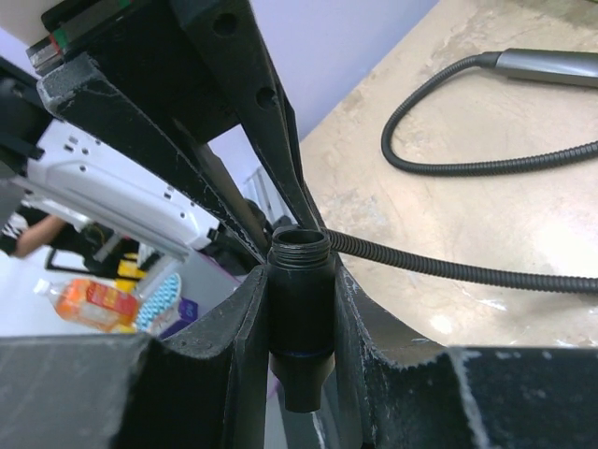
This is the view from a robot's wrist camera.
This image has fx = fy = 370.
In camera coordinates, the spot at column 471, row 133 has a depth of 0.44 m.
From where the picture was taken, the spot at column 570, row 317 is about 0.29 m away.
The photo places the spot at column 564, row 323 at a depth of 0.29 m.
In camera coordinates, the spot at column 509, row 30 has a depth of 0.47 m.
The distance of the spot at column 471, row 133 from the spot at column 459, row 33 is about 0.21 m.
